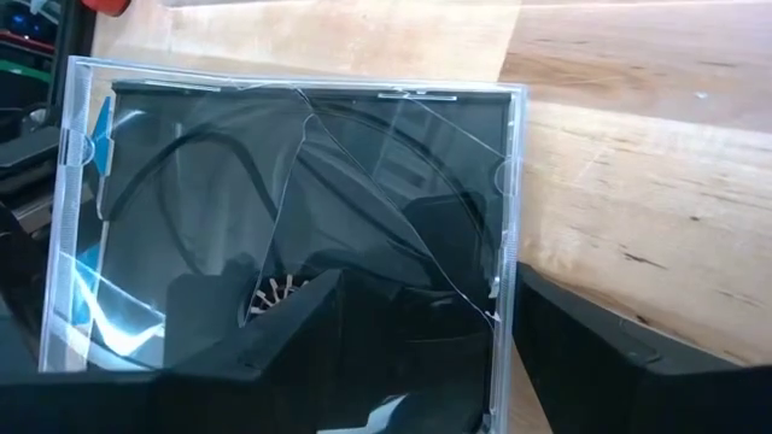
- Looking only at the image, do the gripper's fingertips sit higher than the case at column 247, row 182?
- No.
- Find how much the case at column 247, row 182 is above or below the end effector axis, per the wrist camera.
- Up: 0.024 meters.
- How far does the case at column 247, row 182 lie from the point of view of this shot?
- 0.122 meters.
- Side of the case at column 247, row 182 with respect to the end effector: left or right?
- Left.
